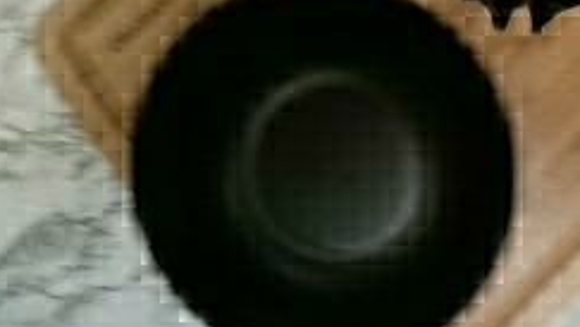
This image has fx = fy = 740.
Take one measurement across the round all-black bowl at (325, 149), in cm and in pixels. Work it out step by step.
True span ≈ 16.5 cm
Opposite edges: (134, 171), (511, 171)
Span in pixels = 511 - 134 = 377 px
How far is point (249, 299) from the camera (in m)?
0.338
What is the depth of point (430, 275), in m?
0.352
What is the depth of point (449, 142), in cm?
37.1
